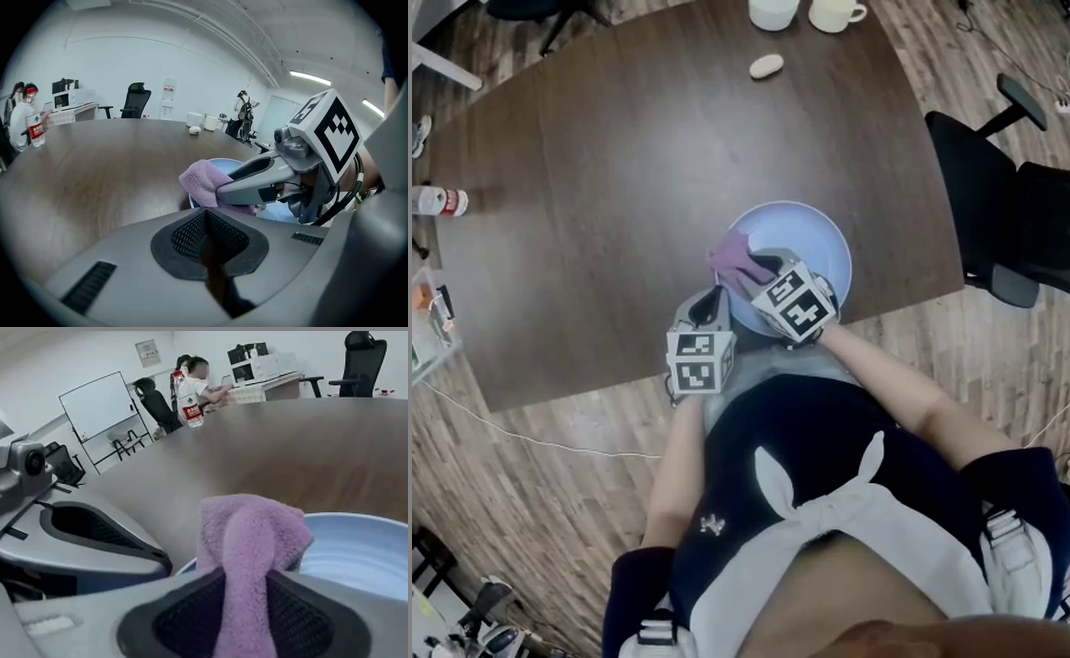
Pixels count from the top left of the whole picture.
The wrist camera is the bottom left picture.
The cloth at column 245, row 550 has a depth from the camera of 10 centimeters.
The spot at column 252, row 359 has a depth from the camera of 152 centimeters.
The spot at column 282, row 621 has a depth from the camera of 8 centimeters.
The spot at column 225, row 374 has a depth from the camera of 302 centimeters.
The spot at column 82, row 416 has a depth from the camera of 297 centimeters.
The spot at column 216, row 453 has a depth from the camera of 39 centimeters.
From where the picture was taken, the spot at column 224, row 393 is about 187 centimeters away.
